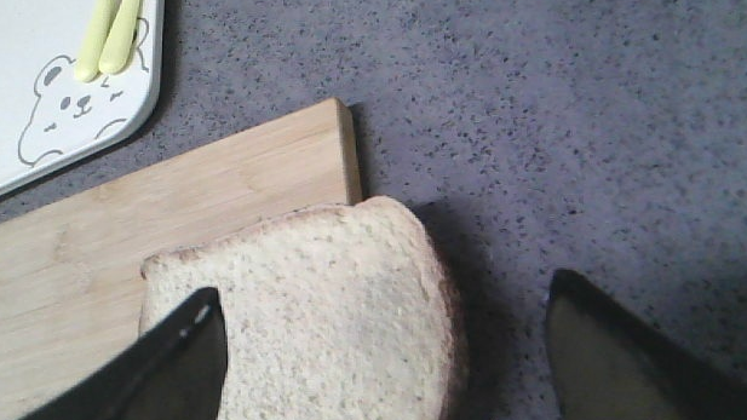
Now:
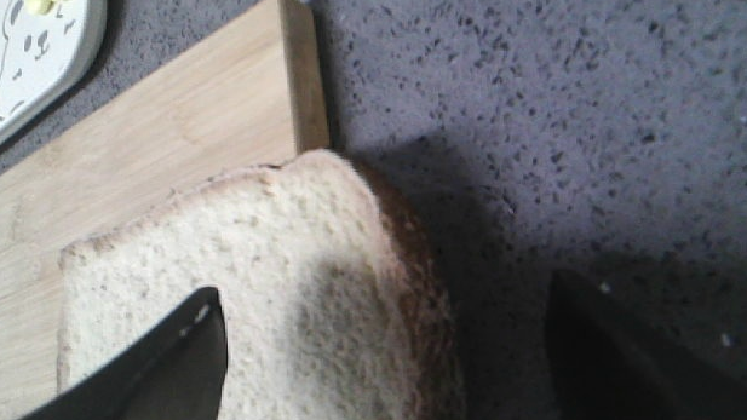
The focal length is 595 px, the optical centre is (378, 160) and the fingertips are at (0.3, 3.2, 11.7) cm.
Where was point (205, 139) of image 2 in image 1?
[268, 190]
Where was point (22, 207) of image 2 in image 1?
[68, 234]
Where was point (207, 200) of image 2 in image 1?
[291, 224]
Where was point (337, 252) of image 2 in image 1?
[394, 257]
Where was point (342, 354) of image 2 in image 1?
[397, 318]
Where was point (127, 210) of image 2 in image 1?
[194, 236]
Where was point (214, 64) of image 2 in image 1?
[279, 139]
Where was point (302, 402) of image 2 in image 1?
[368, 349]
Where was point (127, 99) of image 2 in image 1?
[194, 156]
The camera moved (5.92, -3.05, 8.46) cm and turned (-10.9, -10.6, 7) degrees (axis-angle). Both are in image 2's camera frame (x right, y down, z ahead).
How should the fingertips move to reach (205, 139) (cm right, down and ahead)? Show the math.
Match in image 1: (268, 190)
Lens distortion: small
Corrected for the turn = (268, 190) rotated by (10.9, 10.6, -7) degrees = (376, 83)
Shift in x = 376 - 205 = 171 px
Pixels from centre = 376 - 378 = -2 px
Depth = (focal length * move right - pixels from centre * move ahead) / shift = (595 * 5.92 - (-2) * 8.46) / 171 = (3522.4 - (-16.92)) / 171 = 3539.32 / 171 = 20.7 cm
Right of the camera = (x - centre x) * depth / focal length = (205 - 378) * 20.7 / 595 = -6.0 cm
Down from the camera = (y - centre y) * depth / focal length = (139 - 160) * 20.7 / 595 = -0.7 cm
From the fingertips = (right, down, depth) - fingertips = (-6.0, -0.7, 20.7) - (0.3, 3.2, 11.7) = (-6.3, -3.9, 9.0) cm
Between the fingers? no
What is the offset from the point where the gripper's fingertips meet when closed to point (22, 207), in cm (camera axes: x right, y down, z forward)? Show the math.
Match in image 1: (68, 234)
Lens distortion: small
Corrected for the turn = (68, 234) rotated by (10.9, 10.6, -7) degrees = (203, 147)
Shift in x = 203 - 22 = 181 px
Pixels from centre = 203 - 378 = -175 px
Depth = (focal length * move right - pixels from centre * move ahead) / shift = (595 * 5.92 - (-175) * 8.46) / 181 = (3522.4 - (-1480.5)) / 181 = 5002.9 / 181 = 27.6 cm
Right of the camera ≈ -16.3 cm
Down from the camera ≈ 2.2 cm
From the fingertips = (right, down, depth) - fingertips = (-16.3, 2.2, 27.6) - (0.3, 3.2, 11.7) = (-16.6, -1.0, 15.9) cm
Between the fingers? no
